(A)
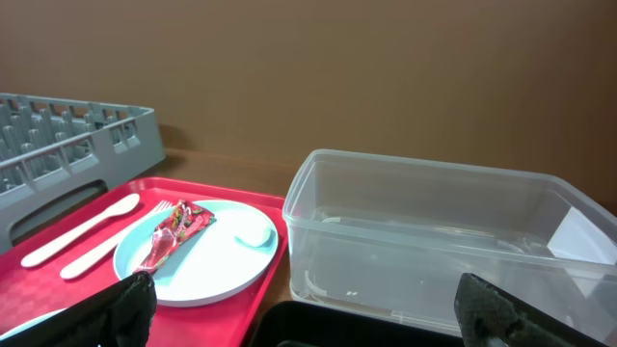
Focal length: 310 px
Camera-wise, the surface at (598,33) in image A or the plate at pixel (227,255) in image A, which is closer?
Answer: the plate at pixel (227,255) in image A
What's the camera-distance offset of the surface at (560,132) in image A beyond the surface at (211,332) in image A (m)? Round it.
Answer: 0.23 m
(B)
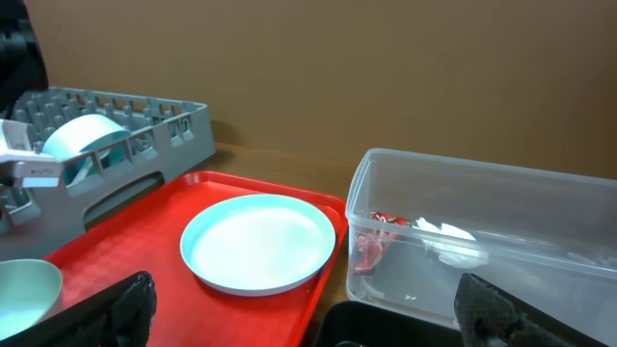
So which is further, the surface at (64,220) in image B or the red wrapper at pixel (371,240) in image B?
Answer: the surface at (64,220) in image B
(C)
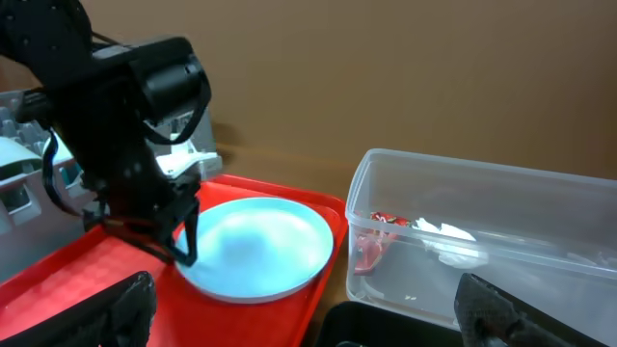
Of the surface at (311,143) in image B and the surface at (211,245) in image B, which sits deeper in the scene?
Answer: the surface at (311,143) in image B
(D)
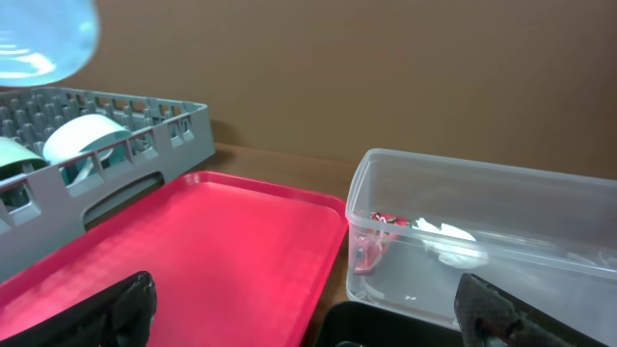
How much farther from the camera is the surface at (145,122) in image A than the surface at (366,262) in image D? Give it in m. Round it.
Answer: 0.27 m
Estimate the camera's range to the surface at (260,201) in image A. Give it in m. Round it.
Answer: 0.48 m
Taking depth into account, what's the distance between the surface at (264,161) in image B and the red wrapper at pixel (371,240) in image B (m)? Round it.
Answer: 0.38 m
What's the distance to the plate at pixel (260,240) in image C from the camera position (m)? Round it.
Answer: 0.40 m
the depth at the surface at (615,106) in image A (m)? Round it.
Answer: 0.49 m
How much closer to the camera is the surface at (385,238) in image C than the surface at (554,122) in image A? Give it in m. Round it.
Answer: 0.24 m
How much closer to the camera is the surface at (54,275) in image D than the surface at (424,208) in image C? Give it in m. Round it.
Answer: 0.09 m
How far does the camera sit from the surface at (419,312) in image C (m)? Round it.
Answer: 0.29 m
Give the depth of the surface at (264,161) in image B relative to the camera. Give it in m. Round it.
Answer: 0.63 m
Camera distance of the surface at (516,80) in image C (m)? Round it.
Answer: 0.49 m
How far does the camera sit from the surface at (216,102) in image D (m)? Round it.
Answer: 0.68 m
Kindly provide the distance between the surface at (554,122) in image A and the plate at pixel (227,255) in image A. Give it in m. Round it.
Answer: 0.56 m
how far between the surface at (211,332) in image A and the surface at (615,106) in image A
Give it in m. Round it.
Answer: 0.65 m
